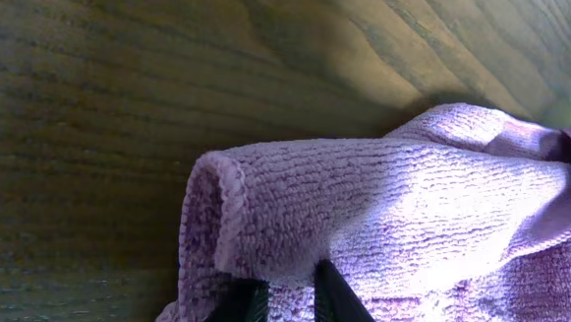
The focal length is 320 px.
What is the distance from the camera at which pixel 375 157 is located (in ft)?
0.313

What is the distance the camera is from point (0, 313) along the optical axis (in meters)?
0.067

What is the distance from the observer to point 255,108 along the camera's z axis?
90 millimetres

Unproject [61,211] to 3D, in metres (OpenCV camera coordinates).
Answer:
(-0.049, 0.011, 0.069)

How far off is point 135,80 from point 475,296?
0.555 feet

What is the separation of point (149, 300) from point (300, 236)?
0.044 m

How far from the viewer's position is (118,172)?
0.074 m

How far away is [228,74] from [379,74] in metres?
0.060

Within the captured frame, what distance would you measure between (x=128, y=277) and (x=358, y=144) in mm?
73

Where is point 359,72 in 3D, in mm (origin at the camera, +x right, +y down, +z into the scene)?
(25, -30, 110)

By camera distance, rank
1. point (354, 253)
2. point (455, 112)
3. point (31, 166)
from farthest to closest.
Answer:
point (455, 112), point (354, 253), point (31, 166)

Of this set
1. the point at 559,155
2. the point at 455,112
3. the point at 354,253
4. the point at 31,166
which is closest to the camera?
the point at 31,166

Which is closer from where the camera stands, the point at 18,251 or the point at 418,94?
the point at 18,251

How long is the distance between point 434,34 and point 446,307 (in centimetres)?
11.8

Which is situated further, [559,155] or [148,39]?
[559,155]

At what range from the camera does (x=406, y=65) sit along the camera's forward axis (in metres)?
0.123

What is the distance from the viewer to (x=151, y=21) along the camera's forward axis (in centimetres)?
7.1

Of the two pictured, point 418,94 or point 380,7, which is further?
point 418,94

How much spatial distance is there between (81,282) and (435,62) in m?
0.144

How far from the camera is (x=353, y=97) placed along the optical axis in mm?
111

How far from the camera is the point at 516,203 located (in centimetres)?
14.0

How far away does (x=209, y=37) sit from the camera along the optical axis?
0.079 metres

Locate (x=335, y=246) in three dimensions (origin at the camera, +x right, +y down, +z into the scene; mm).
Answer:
(14, 24, 90)
